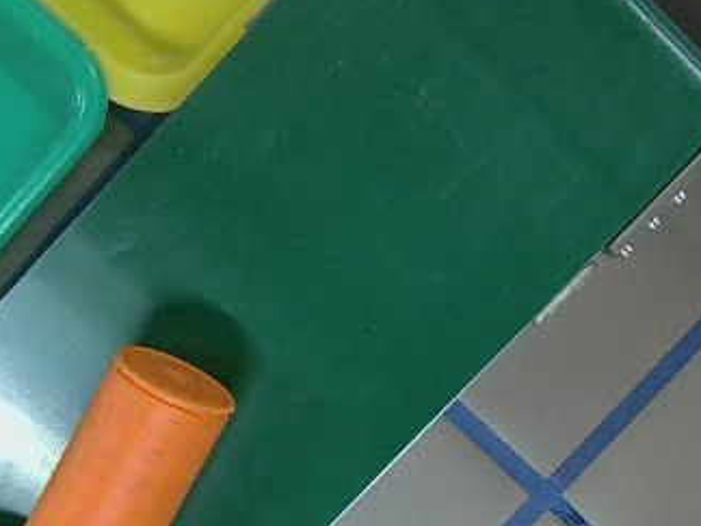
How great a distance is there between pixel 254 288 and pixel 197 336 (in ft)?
0.093

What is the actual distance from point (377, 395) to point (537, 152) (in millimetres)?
109

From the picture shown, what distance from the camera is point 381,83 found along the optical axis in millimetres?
375

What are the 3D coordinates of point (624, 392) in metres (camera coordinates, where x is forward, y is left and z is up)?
(0.448, -0.125, -0.059)

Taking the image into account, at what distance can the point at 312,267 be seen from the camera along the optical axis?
0.383m

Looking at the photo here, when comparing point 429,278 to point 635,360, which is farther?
point 635,360

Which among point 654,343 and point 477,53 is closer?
point 477,53

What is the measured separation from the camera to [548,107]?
1.211ft

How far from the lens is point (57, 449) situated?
1.318 feet

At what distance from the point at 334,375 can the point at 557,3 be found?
0.528 feet

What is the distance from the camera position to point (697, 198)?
1.436 ft

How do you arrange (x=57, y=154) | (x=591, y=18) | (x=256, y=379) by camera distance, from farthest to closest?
(x=57, y=154), (x=256, y=379), (x=591, y=18)

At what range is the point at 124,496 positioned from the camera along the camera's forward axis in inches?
14.65

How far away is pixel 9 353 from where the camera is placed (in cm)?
40.0

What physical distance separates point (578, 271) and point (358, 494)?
120 mm

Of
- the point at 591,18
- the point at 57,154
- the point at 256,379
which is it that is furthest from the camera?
the point at 57,154

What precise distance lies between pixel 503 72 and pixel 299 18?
0.076 m

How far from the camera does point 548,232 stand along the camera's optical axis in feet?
1.219

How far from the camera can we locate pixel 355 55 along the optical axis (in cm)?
37.5

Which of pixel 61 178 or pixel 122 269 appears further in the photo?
pixel 61 178

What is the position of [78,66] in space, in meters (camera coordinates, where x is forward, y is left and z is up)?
(0.419, 0.106, 0.077)

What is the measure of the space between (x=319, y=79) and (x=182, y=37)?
9.6 cm

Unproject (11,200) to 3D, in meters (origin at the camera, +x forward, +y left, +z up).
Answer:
(0.431, 0.135, 0.025)
